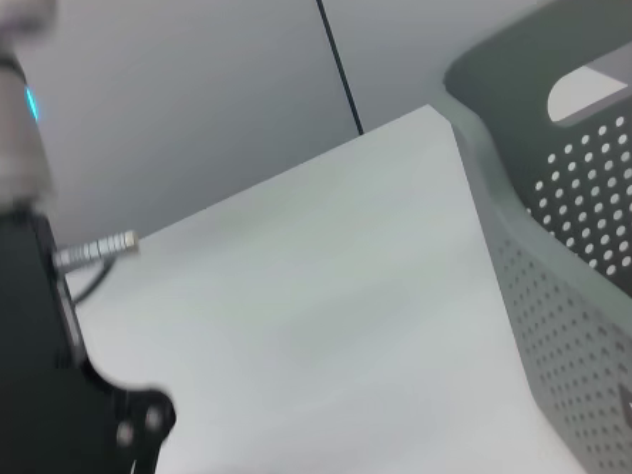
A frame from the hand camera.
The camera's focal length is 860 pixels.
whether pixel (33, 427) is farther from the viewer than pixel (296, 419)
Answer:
no
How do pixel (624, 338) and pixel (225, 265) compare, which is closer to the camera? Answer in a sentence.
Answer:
It looks like pixel (624, 338) is nearer.
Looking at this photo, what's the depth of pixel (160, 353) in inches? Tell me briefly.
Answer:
24.3 inches.
